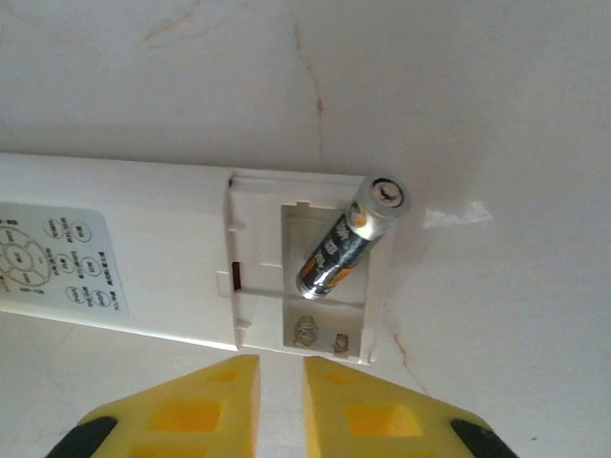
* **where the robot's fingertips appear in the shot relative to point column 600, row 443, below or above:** above
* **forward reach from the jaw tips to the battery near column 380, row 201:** 1 cm
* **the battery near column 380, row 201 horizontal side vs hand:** right
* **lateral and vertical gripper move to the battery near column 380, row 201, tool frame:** right 2 cm, up 4 cm
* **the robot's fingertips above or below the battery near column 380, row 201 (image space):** below
